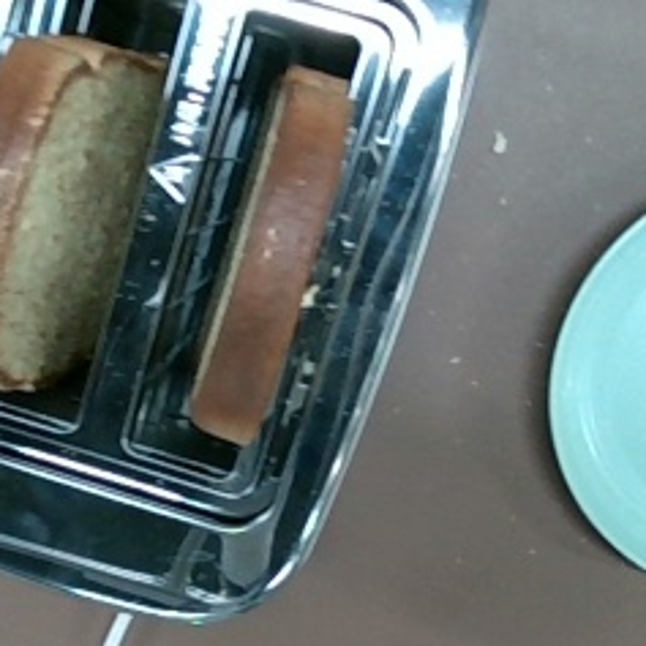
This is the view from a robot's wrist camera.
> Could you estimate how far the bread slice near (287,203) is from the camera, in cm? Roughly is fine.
It's about 27 cm away.
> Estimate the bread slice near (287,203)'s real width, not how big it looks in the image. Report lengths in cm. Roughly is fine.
Close to 2 cm.
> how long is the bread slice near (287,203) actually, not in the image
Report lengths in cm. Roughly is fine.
10 cm.
